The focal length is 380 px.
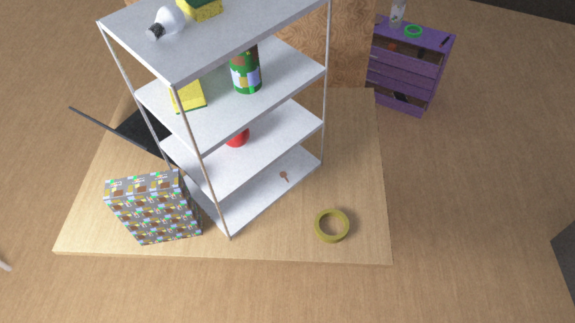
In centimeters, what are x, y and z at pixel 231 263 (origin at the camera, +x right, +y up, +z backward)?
(-29.2, -53.1, -197.1)

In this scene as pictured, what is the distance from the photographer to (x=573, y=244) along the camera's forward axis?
1792mm

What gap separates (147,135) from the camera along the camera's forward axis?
1367mm

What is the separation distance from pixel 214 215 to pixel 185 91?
434 millimetres

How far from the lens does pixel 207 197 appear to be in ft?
3.919

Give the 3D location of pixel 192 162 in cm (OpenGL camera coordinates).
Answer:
(-25.9, -0.3, -103.2)

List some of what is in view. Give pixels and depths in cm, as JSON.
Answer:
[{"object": "bulb", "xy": [166, 23], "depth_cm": 68.5}, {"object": "box", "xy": [154, 206], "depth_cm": 96.8}, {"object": "jar", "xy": [246, 71], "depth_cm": 83.8}]

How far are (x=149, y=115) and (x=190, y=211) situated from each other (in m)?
0.572

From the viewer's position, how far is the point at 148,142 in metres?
1.347

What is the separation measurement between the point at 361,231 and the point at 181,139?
0.596 m

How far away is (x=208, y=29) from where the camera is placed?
2.391 ft

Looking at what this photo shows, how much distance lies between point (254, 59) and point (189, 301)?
4.724 ft

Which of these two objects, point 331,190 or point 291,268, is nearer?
point 331,190

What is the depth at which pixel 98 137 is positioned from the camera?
2537mm

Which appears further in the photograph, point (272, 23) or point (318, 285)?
point (318, 285)

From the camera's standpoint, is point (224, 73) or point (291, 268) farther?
point (291, 268)

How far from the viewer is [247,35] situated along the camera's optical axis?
71.2 centimetres

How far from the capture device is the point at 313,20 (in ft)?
5.142
